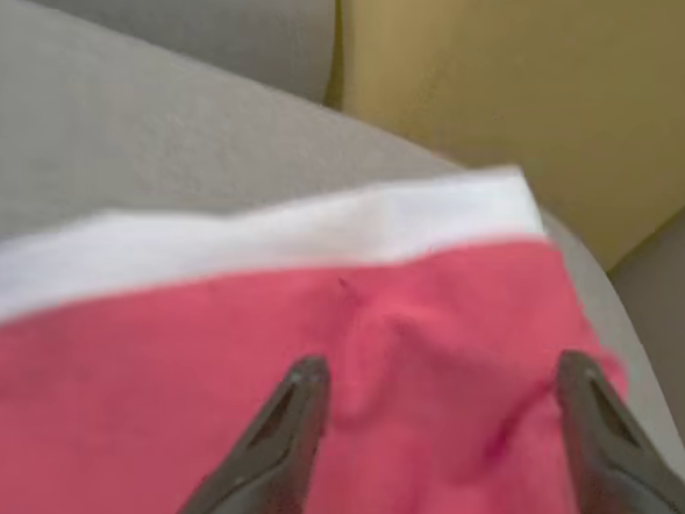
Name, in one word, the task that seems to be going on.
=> Grasping
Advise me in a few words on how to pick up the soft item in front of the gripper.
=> Pinch a raised fold gently.
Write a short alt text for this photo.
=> A gripper reaches toward a red cloth with a white edge on a grey surface.
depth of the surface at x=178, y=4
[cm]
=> Maybe 41.9cm.
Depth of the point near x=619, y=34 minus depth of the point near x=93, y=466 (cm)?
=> It's 20.1cm farther away.
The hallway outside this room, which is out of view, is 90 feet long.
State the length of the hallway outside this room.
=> The hallway is 90 feet long.
